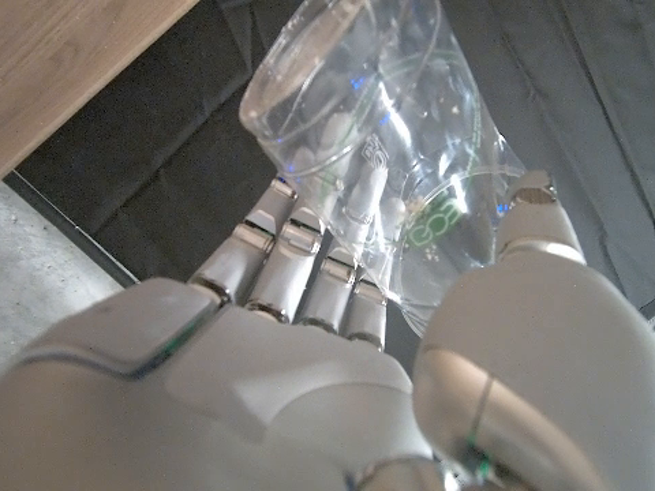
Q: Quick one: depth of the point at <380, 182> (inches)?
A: Depth: 4.1 inches.
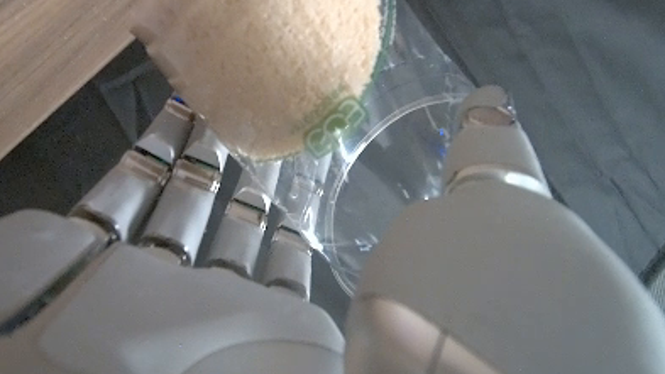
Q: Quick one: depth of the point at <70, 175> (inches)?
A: Depth: 16.3 inches.
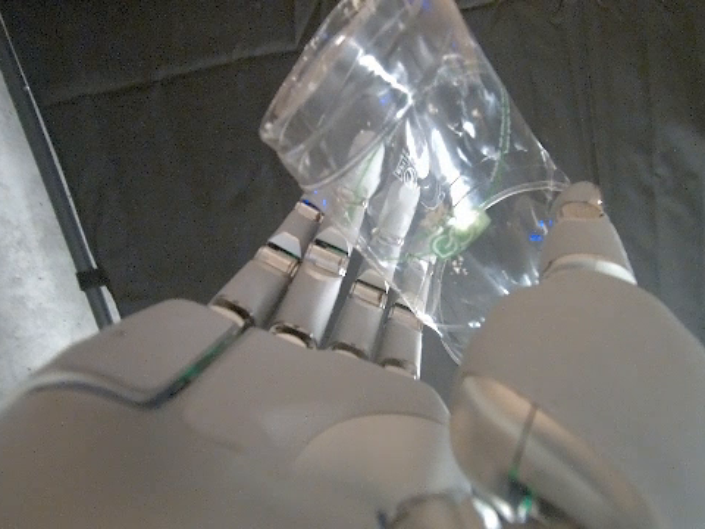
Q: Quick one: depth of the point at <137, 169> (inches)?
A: Depth: 19.7 inches.
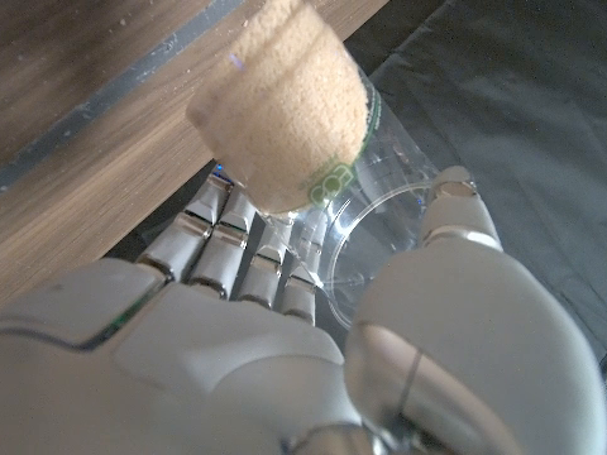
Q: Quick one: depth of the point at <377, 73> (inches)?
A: Depth: 21.0 inches.
